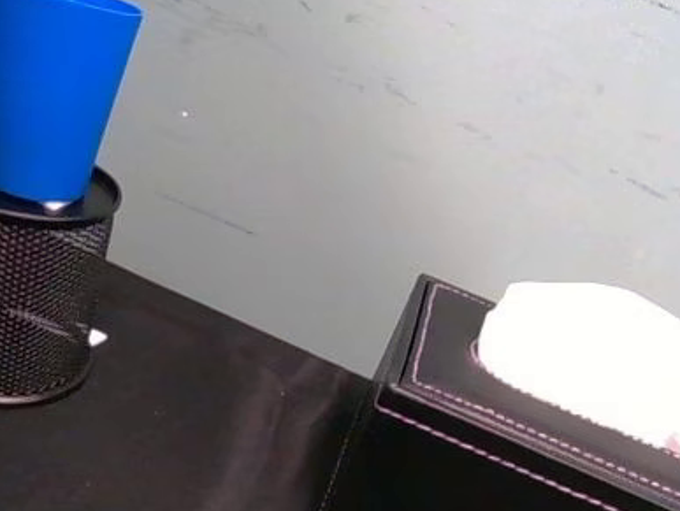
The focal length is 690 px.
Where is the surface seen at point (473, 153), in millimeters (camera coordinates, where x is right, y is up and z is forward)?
(117, 89, 640)

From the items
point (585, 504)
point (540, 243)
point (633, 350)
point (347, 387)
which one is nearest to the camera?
point (585, 504)

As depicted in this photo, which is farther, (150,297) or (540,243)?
(540,243)

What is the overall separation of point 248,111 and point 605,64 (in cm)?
31.3

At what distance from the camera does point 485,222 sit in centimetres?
65.5

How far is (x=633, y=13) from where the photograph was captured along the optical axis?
0.579m

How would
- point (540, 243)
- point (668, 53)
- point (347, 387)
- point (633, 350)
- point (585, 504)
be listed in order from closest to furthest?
point (585, 504) < point (633, 350) < point (347, 387) < point (668, 53) < point (540, 243)

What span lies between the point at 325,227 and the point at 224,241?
114 mm

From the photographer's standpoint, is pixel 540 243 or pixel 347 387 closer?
pixel 347 387

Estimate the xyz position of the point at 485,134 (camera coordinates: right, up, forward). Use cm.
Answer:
(12.6, 10.5, 63.3)

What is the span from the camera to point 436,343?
0.293 metres

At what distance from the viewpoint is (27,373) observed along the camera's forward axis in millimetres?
293

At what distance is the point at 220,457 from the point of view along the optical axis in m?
0.319

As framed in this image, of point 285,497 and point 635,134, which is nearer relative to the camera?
point 285,497

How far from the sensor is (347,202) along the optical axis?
68.3cm

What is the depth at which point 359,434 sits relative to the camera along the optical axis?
10.63 inches

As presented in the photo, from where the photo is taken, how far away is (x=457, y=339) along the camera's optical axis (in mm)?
305

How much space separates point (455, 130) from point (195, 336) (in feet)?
1.101

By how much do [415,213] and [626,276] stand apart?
0.633 ft

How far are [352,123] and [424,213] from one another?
0.351 ft

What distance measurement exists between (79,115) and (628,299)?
9.78 inches

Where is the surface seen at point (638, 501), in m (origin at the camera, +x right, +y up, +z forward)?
(0.102, -0.084, 0.241)

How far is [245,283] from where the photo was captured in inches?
29.03
